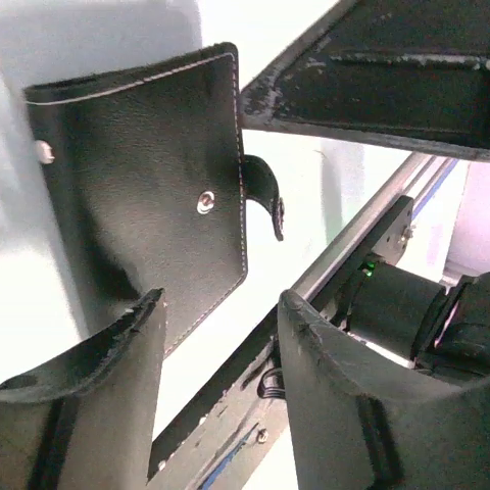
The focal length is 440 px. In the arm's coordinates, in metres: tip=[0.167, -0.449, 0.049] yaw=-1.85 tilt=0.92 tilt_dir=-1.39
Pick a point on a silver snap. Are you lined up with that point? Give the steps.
Silver snap: at (205, 199)
Going straight down, the gripper lands at: (162, 271)
Gap right in the image ≈ 0.023 m
Gap up in the image ≈ 0.022 m
Image right, in the arm's axes = (cos(yaw), sin(yaw)) = (cos(-1.85), sin(-1.85)) = (-0.276, -0.961)
Image up, in the arm's axes = (-sin(yaw), cos(yaw)) = (0.961, -0.276)
Move = gap right · image right + gap up · image up = 0.023 · (-0.276, -0.961) + 0.022 · (0.961, -0.276) = (0.015, -0.028) m
Target = tip + move = (0.167, -0.449) + (0.015, -0.028) = (0.182, -0.477) m
Distance to move = √(0.015² + (-0.028)²) = 0.032 m
Lined up (within 0.02 m)? 0.032 ≥ 0.02, so no
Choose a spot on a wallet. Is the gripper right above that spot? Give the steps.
Wallet: at (151, 174)
Going straight down, the gripper lands at: (162, 271)
Gap right in the image ≈ -0.002 m
Gap up in the image ≈ 0.040 m
Image right, in the arm's axes = (cos(yaw), sin(yaw)) = (cos(-1.85), sin(-1.85)) = (-0.276, -0.961)
Image up, in the arm's axes = (-sin(yaw), cos(yaw)) = (0.961, -0.276)
Move = gap right · image right + gap up · image up = -0.002 · (-0.276, -0.961) + 0.040 · (0.961, -0.276) = (0.039, -0.009) m
Target = tip + move = (0.167, -0.449) + (0.039, -0.009) = (0.206, -0.458) m
Distance to move = √(0.039² + (-0.009)²) = 0.040 m
Lined up (within 0.02 m)? 0.040 ≥ 0.02, so no
